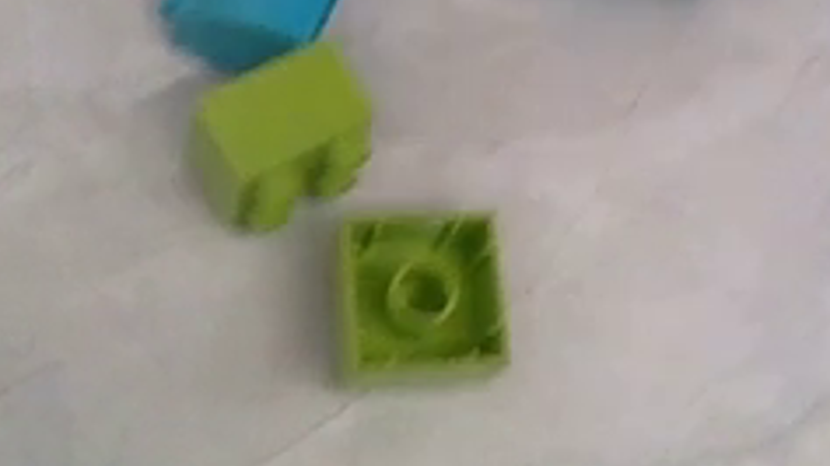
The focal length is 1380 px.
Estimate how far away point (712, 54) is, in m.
0.333
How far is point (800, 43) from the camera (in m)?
0.341
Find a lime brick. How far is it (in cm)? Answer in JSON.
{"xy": [278, 134], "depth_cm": 26.5}
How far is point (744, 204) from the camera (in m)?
0.319
